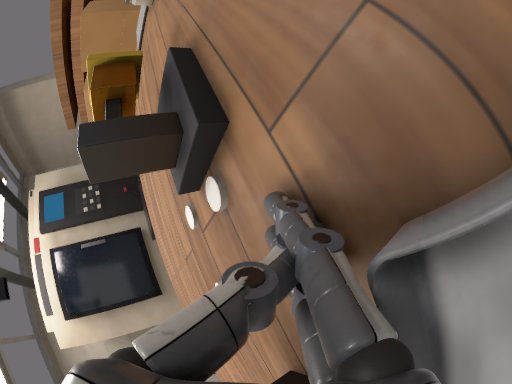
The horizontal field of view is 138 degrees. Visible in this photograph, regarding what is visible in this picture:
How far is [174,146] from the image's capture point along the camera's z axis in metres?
0.20

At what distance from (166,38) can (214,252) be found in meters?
0.39

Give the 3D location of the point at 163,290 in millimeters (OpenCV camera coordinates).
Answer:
(-1476, 1572, 2930)

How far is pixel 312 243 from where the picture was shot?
0.07m

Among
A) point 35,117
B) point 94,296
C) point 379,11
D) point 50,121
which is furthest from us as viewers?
point 50,121

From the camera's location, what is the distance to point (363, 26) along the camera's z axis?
66mm

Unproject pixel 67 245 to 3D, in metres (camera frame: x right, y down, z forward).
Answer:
(-3.026, 0.859, 2.395)

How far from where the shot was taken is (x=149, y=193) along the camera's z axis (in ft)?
2.59

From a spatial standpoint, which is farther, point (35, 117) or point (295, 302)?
point (35, 117)

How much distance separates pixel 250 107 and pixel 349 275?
128 mm

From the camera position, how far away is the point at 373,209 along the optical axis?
0.284ft

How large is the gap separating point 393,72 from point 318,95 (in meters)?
0.04

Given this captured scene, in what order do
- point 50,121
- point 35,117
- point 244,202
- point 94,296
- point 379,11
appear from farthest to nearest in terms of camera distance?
point 50,121, point 35,117, point 94,296, point 244,202, point 379,11

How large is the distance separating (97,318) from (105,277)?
704 millimetres

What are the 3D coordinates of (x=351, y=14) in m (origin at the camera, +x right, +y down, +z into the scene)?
(0.044, -0.083, 0.068)

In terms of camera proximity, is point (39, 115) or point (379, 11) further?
point (39, 115)

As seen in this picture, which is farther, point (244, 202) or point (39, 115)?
point (39, 115)

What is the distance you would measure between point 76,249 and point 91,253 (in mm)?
286

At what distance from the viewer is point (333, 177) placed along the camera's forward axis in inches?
4.02

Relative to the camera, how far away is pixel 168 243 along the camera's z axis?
24.31 inches

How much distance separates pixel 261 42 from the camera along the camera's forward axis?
12.0cm

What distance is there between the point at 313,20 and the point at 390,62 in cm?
5.0

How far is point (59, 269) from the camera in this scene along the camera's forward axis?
7.042ft
